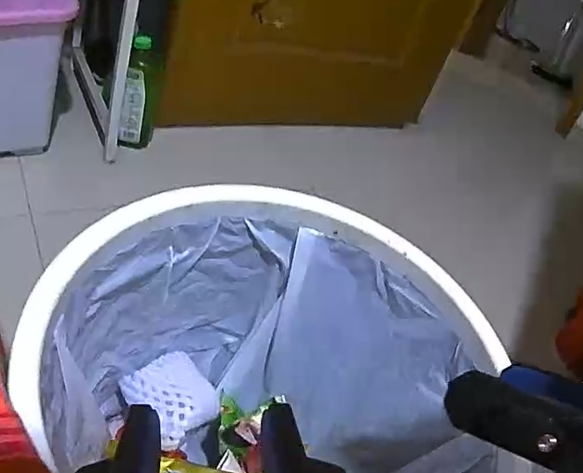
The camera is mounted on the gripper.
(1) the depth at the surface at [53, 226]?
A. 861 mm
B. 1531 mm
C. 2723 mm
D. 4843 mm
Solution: A
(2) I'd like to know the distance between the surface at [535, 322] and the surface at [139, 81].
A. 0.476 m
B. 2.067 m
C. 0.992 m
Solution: C
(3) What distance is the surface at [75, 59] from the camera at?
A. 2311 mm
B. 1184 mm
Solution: B
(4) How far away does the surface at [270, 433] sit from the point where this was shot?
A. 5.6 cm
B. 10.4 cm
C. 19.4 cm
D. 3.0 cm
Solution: B
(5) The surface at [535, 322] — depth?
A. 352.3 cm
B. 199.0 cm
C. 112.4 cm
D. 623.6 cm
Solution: C
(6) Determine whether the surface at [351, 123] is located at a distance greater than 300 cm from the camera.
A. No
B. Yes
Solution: A
